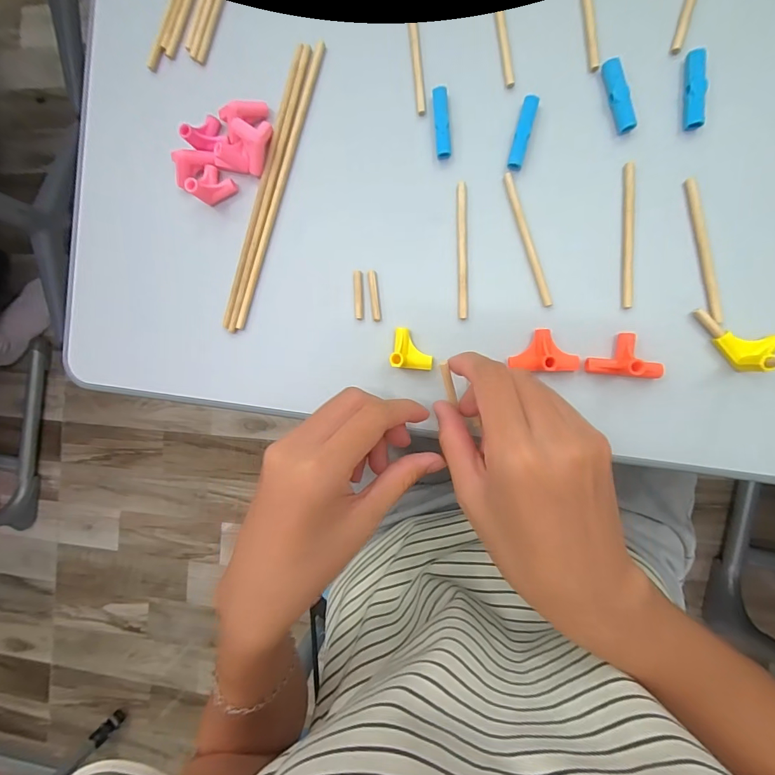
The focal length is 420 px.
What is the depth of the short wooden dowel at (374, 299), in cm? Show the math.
Edges: (371, 270), (377, 322)
True span ≈ 3.5 cm
Span in the image = √((377 - 371)² + (322 - 270)²) = 52 px
Distance from the camera = focal length × true span / span in the image = 420 × 3.5 / 52 = 28.3 cm
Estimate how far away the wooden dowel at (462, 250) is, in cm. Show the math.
Edges: (461, 181), (463, 320)
True span ≈ 8.9 cm
Span in the image = √((463 - 461)² + (320 - 181)²) = 139 px
Distance from the camera = focal length × true span / span in the image = 420 × 8.9 / 139 = 26.9 cm
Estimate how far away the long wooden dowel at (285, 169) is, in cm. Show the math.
Edges: (320, 42), (238, 330)
True span ≈ 20.6 cm
Span in the image = √((320 - 238)² + (330 - 42)²) = 299 px
Distance from the camera = focal length × true span / span in the image = 420 × 20.6 / 299 = 28.9 cm
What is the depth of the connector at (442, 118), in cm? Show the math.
Edges: (439, 86), (445, 159)
True span ≈ 4.7 cm
Span in the image = √((445 - 439)² + (159 - 86)²) = 73 px
Distance from the camera = focal length × true span / span in the image = 420 × 4.7 / 73 = 27.0 cm
